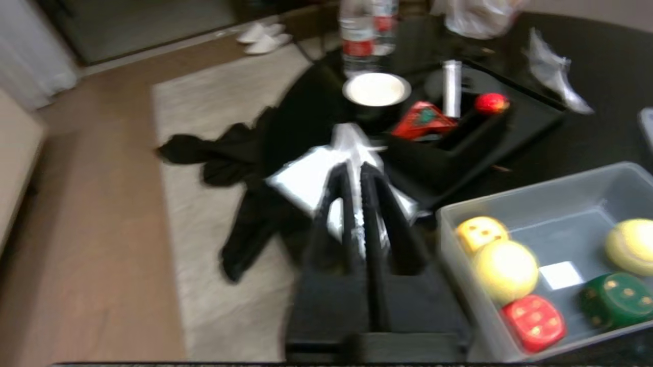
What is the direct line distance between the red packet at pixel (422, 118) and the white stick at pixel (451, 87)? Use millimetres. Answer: about 95 millimetres
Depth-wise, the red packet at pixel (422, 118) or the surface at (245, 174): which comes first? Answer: the red packet at pixel (422, 118)
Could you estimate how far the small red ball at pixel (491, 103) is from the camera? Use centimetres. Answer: about 47.4 centimetres
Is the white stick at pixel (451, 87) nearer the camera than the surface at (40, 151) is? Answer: yep
